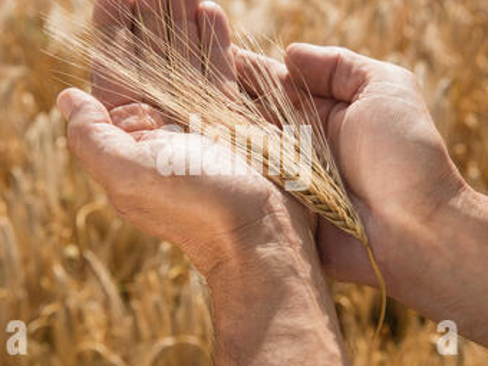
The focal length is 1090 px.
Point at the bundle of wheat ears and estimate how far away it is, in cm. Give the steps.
Location: (216, 105)
Edge pixels: (61, 13), (385, 289)
Apparent size = sqrt((385 - 61)^2 + (289 - 13)^2) = 426 px
True size ≈ 21.0 cm
Distance = focal length * true size / apparent size = 1090 * 21.0 / 426 = 53.7 cm
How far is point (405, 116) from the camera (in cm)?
52.4
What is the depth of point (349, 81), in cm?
55.3
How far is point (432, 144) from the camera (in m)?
0.522
